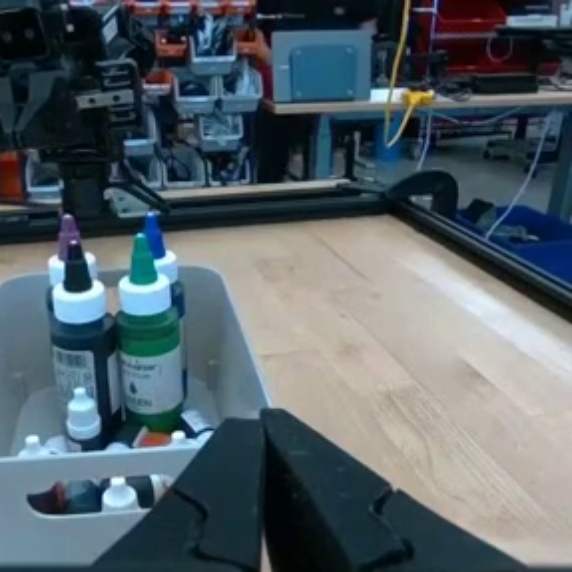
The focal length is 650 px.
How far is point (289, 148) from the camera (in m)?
2.532
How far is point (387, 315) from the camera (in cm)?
53.3
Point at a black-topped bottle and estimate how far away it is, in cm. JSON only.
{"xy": [84, 329], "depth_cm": 33.7}
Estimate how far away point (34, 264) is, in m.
0.652
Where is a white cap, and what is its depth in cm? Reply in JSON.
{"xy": [84, 417], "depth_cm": 34.2}
